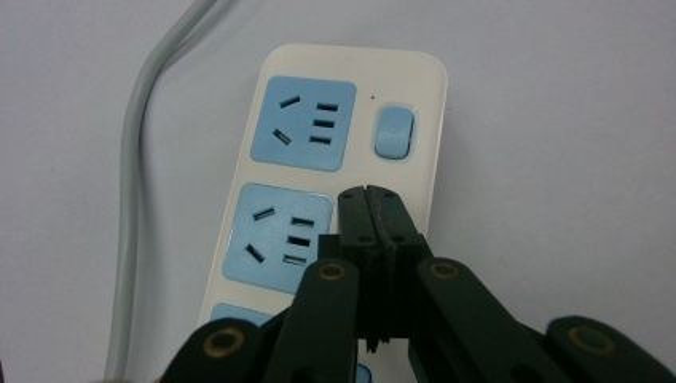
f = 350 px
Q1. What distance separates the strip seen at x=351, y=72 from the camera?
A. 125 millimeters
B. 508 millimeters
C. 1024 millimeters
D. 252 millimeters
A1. A.

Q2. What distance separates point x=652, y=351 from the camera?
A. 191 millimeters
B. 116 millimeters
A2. B.

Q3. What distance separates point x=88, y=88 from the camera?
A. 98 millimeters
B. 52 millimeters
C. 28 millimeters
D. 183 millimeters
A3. D.

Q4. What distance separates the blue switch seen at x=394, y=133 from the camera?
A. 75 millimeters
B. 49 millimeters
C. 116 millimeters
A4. C.

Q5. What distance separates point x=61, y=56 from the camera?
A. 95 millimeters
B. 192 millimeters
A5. B.

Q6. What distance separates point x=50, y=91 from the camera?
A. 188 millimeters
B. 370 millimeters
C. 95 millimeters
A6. A.

